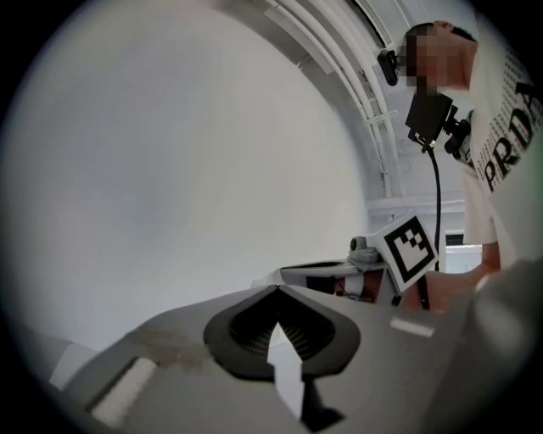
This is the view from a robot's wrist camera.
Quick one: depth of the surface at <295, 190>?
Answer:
0.528 m.
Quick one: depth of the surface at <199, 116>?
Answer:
0.281 m.
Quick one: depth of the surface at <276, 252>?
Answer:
0.453 m.
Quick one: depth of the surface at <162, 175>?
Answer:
0.237 m.
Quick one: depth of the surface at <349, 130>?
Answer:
1.242 m.
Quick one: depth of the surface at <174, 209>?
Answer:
0.258 m.
